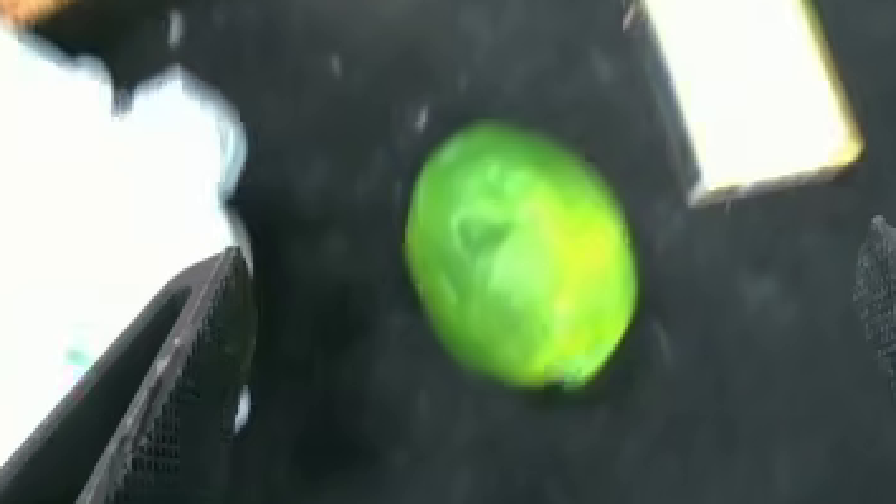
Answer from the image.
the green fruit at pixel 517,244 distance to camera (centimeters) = 22
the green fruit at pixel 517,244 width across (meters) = 0.07
